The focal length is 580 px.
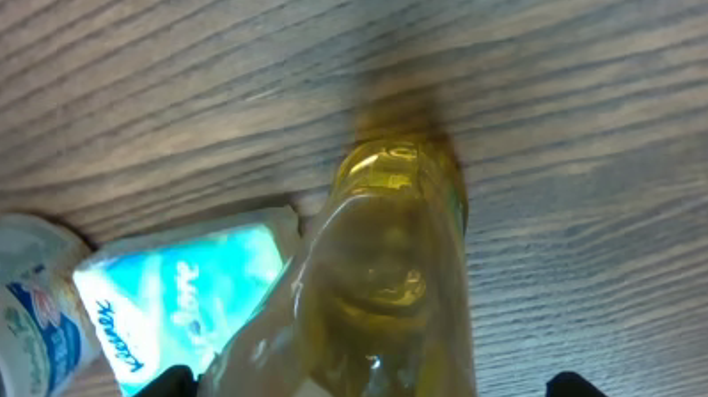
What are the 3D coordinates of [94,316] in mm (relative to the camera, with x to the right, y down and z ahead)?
(-86, 39, 198)

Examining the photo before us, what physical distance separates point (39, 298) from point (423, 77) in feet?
0.459

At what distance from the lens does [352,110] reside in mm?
190

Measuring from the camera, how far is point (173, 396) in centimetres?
8.4

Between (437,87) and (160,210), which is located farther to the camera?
(160,210)

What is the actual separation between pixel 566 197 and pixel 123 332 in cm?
15.4

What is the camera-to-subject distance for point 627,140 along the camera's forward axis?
0.583ft

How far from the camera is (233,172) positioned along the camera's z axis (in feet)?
0.666

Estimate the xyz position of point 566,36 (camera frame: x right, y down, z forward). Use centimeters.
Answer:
(6.6, -5.0, 17.2)

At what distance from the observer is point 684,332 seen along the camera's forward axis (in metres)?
0.193

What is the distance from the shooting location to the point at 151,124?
20.2 cm

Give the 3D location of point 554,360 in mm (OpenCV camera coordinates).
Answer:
(73, 59, 204)

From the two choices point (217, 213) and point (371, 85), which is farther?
point (217, 213)

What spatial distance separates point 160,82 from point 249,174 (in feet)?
0.140

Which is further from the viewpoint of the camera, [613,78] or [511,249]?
[511,249]

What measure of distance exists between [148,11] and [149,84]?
0.078 ft

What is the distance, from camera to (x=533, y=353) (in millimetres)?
205

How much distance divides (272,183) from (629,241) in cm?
12.3

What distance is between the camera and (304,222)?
204 millimetres

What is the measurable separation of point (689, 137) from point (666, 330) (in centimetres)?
6.9

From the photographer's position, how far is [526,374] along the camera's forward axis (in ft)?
0.682
